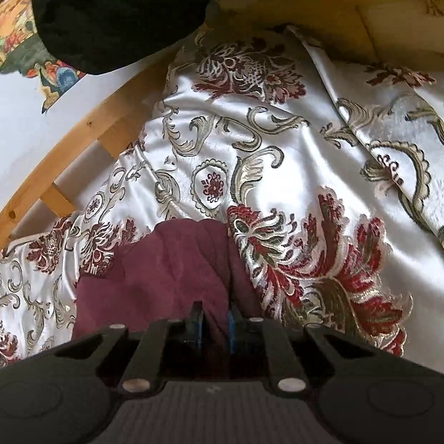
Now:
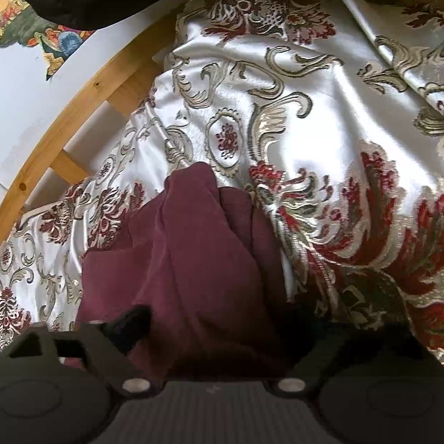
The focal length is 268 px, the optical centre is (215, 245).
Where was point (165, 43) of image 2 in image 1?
[153, 88]
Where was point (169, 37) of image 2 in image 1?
[158, 83]
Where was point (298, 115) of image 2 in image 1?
[272, 165]
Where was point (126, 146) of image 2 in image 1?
[116, 184]
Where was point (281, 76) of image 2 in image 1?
[259, 132]
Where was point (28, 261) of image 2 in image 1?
[14, 287]
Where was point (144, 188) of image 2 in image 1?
[136, 225]
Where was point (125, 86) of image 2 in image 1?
[116, 127]
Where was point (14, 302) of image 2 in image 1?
[0, 326]
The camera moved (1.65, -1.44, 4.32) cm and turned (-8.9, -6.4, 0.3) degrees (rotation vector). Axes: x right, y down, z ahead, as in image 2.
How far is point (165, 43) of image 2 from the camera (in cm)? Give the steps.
Match in image 1: (153, 88)
Lens distortion: too large to triangulate
Depth by eye ~ 38.2 cm
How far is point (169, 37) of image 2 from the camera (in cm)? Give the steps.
Match in image 1: (158, 83)
Lens distortion: too large to triangulate
Depth by eye ~ 37.7 cm
